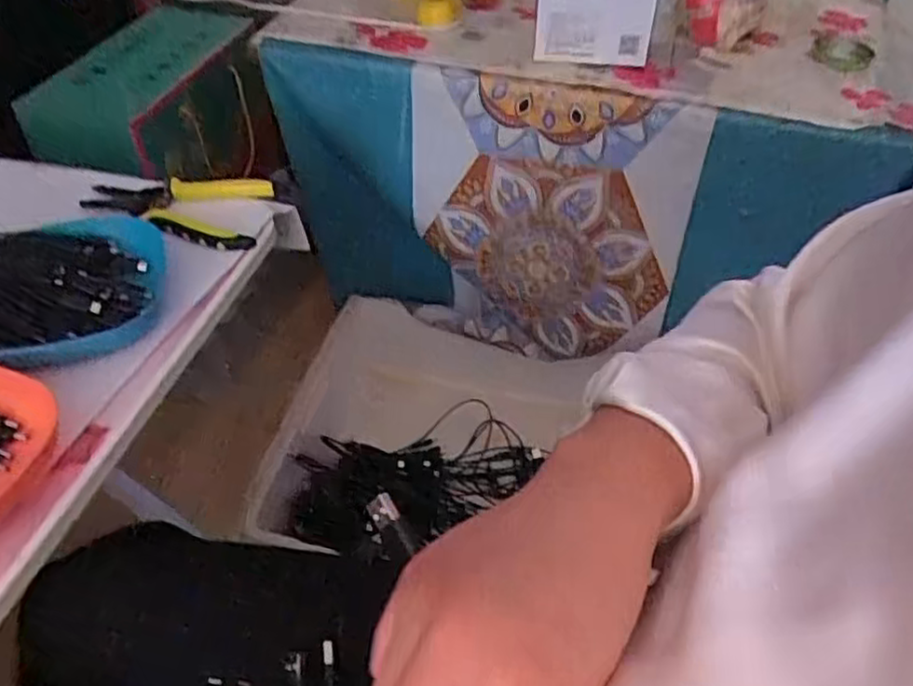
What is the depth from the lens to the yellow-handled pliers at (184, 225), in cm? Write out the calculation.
Opposite edges: (82, 200), (271, 199)
Actual span across the line of sight ≈ 15.5 cm
Span in pixels = √((271 − 82)² + (200 − 199)²) = 189 px
Focal length ≈ 720 px
Distance from the camera = focal length × actual span ÷ span in pixels = 720 × 15.5 ÷ 189 = 59.0 cm
